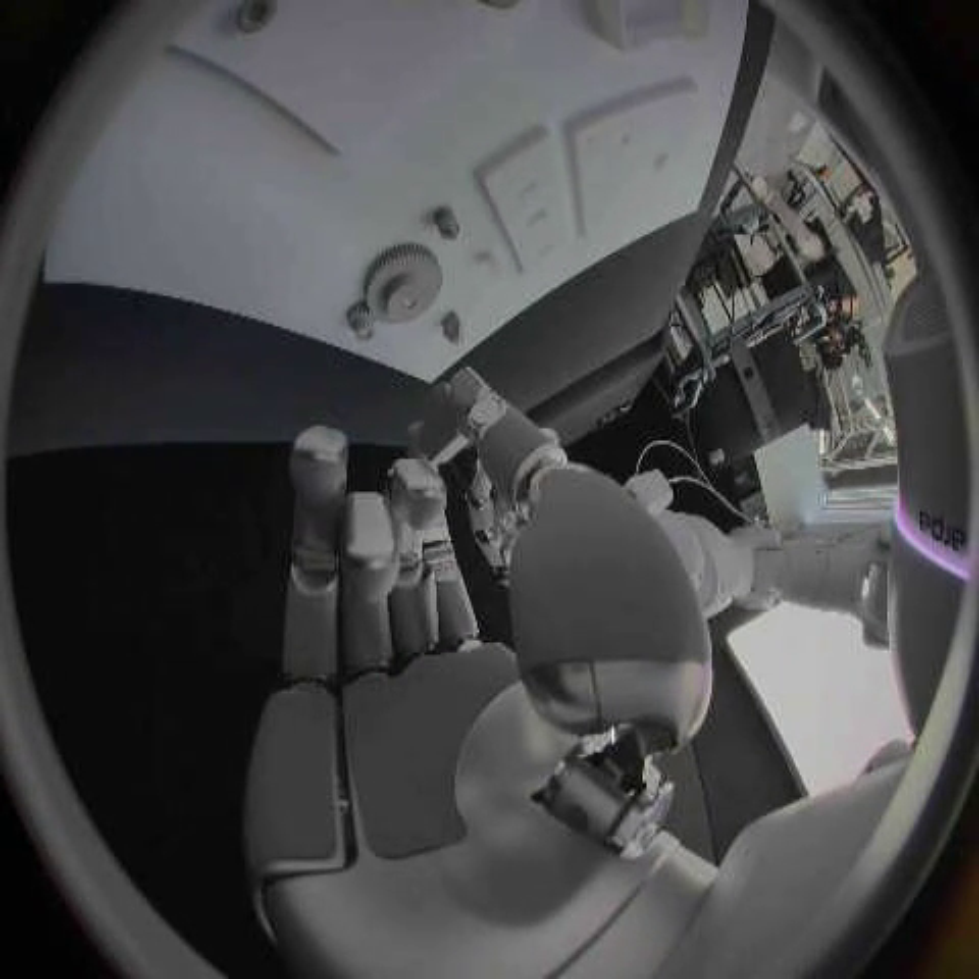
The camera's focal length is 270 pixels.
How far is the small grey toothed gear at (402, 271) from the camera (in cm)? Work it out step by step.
True size ≈ 4.8 cm
Opposite edges: (402, 245), (402, 321)
Apparent size = 321 - 245 = 76 px
Distance from the camera = focal length * true size / apparent size = 270 * 4.8 / 76 = 17.1 cm
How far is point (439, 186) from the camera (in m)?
0.130
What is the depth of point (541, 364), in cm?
49.1
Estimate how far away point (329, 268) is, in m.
0.144
